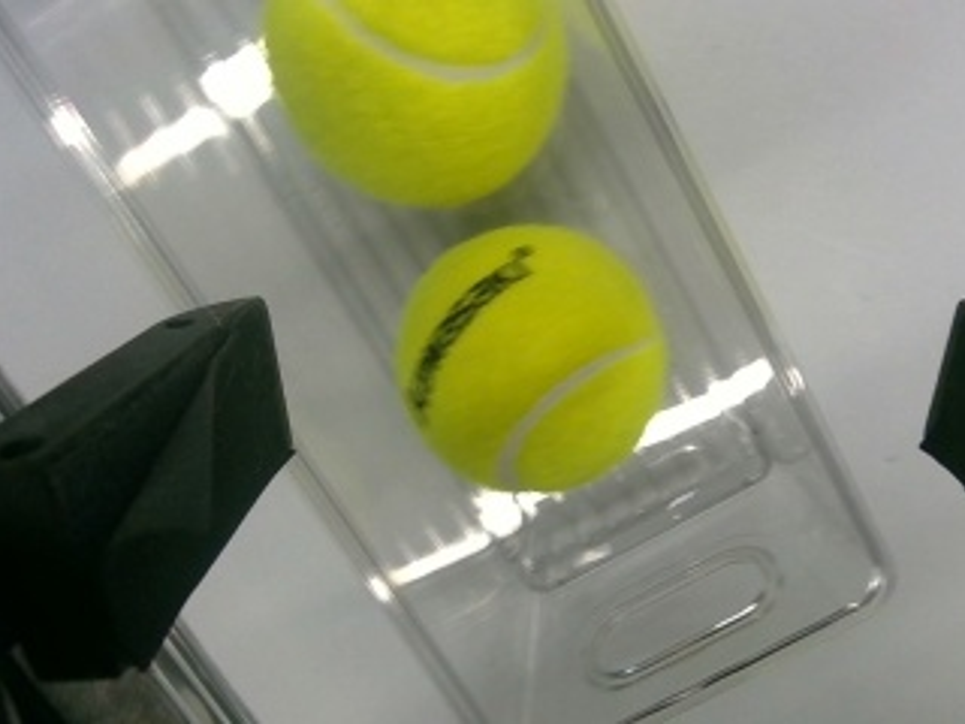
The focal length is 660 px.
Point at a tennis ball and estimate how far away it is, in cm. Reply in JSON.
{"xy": [532, 348], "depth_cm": 13.4}
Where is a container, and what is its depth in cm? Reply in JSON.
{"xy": [589, 601], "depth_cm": 22.3}
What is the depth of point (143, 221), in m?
0.192
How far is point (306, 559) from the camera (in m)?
0.216
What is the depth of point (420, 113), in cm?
13.3
